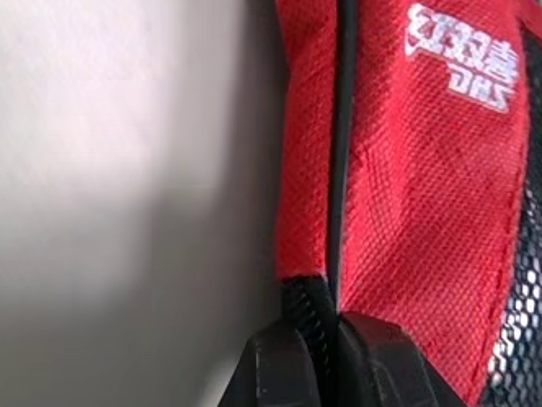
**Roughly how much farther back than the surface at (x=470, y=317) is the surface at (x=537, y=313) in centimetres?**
About 3.1cm

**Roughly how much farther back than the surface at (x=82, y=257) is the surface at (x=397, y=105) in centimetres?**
About 2.3cm

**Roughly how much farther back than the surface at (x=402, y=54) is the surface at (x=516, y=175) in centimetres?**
About 2.1cm

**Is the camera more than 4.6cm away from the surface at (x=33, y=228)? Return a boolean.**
True

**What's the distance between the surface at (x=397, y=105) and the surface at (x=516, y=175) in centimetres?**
About 4.1cm

